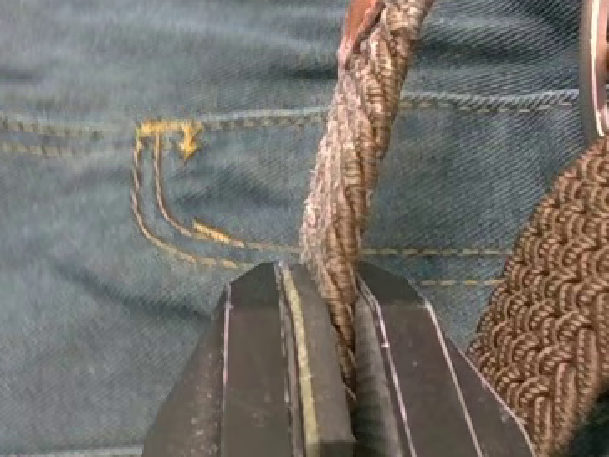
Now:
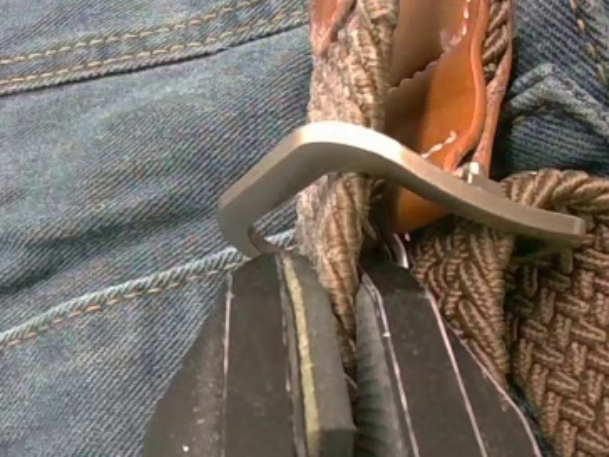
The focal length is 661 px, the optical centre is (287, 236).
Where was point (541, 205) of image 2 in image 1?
moved
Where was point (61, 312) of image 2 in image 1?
hidden
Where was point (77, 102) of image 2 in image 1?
out of view
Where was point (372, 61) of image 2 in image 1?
moved
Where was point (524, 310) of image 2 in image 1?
moved
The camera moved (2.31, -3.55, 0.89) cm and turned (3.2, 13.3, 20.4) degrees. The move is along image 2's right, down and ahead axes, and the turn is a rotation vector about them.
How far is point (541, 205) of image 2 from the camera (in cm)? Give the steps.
Same point in image 1: it moved, so can't triangulate
Estimated depth: about 8.5 cm
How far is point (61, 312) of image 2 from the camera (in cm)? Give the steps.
Same point in image 1: hidden, so can't triangulate
Estimated depth: about 13.8 cm
